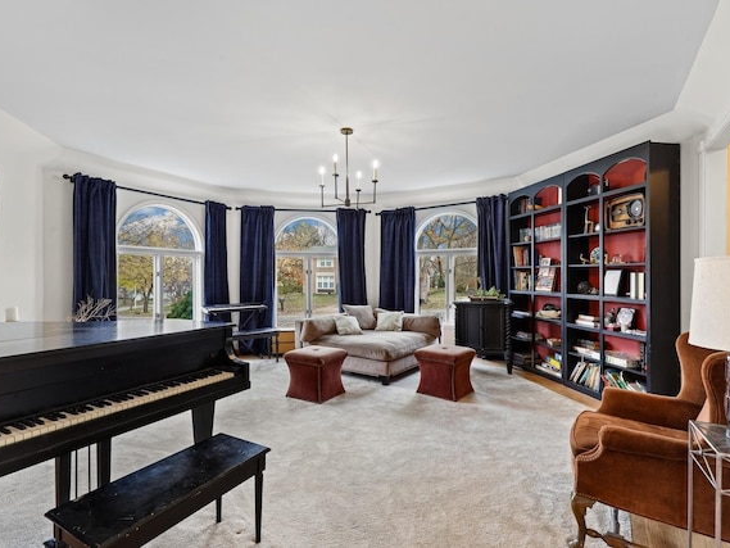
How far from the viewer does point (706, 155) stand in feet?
10.9

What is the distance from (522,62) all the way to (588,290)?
285 cm

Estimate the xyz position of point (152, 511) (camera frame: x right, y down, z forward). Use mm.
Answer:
(-771, 857, 1383)

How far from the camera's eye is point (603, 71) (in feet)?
8.69

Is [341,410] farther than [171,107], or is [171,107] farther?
[341,410]

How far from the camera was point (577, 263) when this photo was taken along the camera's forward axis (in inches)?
179

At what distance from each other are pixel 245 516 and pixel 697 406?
8.16 ft

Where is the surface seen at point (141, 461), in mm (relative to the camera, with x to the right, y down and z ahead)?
(-1523, 1276, 2604)

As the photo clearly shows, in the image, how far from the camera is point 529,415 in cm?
356

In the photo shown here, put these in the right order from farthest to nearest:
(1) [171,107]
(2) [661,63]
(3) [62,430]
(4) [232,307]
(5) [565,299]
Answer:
(4) [232,307], (5) [565,299], (1) [171,107], (2) [661,63], (3) [62,430]

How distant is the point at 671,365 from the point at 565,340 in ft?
3.49

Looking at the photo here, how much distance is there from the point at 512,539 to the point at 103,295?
181 inches

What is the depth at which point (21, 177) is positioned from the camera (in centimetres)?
362

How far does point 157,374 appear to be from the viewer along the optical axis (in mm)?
1946

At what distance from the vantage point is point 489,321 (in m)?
5.17

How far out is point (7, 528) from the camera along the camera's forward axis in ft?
6.16

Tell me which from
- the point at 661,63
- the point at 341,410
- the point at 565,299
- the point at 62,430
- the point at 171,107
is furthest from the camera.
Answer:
the point at 565,299

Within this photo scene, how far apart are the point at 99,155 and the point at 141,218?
3.61ft

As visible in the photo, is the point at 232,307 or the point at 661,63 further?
the point at 232,307

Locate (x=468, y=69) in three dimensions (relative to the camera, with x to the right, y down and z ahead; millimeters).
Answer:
(682, -1348, 2598)

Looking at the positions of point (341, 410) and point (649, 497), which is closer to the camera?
point (649, 497)

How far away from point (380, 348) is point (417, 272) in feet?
7.26

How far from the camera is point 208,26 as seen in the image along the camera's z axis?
2.08 m
